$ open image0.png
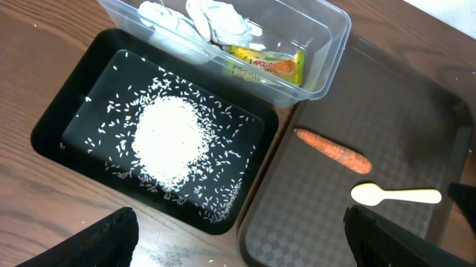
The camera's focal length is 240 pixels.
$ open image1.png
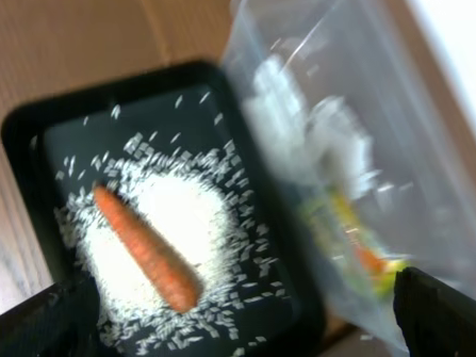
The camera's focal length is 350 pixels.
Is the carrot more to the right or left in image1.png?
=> left
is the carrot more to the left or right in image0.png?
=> right
